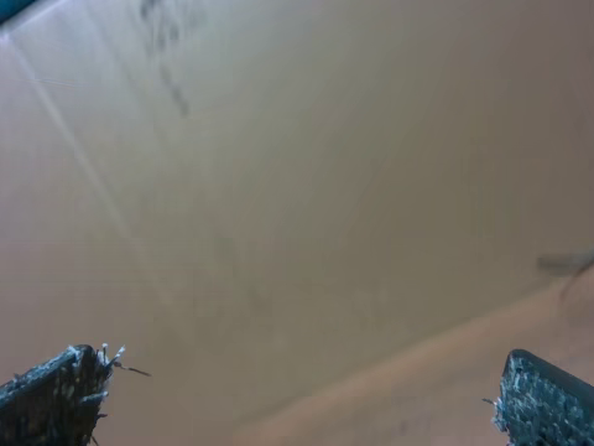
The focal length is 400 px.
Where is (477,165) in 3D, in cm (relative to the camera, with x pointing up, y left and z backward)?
(8.9, -27.9, -61.3)

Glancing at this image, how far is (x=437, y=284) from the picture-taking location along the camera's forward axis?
656 mm

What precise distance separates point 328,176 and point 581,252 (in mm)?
424

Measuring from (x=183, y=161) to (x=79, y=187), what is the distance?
0.180 meters

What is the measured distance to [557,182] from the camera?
61.0 centimetres

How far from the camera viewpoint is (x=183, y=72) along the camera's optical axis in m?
0.614

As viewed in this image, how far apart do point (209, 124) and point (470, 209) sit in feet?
1.418

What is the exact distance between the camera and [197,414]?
2.394 feet

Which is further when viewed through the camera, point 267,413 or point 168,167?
point 267,413

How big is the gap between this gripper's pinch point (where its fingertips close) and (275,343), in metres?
0.627

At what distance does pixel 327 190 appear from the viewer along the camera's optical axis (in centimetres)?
63.7

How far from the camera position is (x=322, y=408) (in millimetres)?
652

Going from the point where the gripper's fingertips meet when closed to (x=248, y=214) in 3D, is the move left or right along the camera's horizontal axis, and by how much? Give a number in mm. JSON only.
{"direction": "left", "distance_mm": 81}

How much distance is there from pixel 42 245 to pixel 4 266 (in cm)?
8.3

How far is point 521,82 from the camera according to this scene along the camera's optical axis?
58.4 cm

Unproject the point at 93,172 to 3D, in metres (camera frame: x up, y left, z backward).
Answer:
(0.081, 0.329, -0.657)

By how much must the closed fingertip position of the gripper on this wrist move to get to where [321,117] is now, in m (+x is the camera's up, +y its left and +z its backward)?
(0.197, -0.035, -0.519)

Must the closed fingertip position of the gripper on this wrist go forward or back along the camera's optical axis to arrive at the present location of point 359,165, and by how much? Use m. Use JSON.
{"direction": "forward", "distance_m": 0.531}

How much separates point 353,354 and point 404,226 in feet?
0.786

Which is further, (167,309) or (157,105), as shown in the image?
(167,309)

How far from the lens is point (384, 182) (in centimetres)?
62.9

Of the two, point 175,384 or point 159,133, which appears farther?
point 175,384

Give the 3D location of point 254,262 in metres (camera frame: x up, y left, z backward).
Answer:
(-0.064, 0.070, -0.670)

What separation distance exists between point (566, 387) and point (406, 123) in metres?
0.577

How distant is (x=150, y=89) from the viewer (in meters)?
0.623
